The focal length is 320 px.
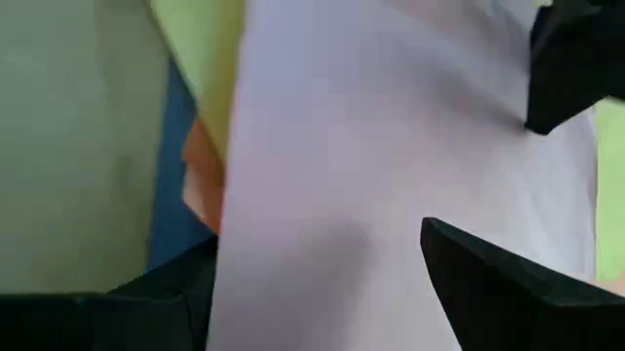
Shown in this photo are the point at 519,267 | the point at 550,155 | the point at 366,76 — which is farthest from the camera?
the point at 550,155

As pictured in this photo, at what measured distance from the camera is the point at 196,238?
111mm

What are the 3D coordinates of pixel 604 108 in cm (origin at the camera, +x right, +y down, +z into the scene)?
(19.3, -4.5, 20.7)

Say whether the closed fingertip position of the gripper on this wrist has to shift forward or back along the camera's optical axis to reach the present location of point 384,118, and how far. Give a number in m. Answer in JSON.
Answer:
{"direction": "forward", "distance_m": 0.032}

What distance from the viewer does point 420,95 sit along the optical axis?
15.0 cm

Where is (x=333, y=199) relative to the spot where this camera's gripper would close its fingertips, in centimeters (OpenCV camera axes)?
(-0.2, -0.9, 1.9)

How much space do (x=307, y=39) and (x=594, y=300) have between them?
0.12 meters

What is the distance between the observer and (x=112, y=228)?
0.347 ft

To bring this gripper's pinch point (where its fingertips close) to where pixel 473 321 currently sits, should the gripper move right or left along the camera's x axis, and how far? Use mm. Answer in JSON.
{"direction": "right", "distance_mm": 29}

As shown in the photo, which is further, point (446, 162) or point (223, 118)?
point (446, 162)

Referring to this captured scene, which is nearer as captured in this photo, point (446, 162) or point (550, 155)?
point (446, 162)

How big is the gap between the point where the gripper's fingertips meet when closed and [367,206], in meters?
0.03

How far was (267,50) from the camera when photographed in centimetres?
12.3

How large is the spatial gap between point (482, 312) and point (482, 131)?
0.12 meters

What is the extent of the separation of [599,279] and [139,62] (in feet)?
0.87

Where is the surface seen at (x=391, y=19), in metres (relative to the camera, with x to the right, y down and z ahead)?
(0.037, -0.074, 0.148)

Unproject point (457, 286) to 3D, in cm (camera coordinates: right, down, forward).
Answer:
(3.9, 2.9, 8.4)

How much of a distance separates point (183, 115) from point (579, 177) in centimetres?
22.4

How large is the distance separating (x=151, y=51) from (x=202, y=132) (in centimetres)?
3.6

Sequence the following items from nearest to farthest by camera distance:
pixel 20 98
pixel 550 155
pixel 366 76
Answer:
pixel 20 98
pixel 366 76
pixel 550 155

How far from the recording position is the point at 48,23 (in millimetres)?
107

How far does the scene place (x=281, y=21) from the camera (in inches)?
5.00

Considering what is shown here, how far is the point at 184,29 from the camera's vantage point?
117 mm

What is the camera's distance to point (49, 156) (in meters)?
0.10

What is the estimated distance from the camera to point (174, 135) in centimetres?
11.3

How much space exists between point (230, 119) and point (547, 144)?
17.8 cm

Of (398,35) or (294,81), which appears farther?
(398,35)
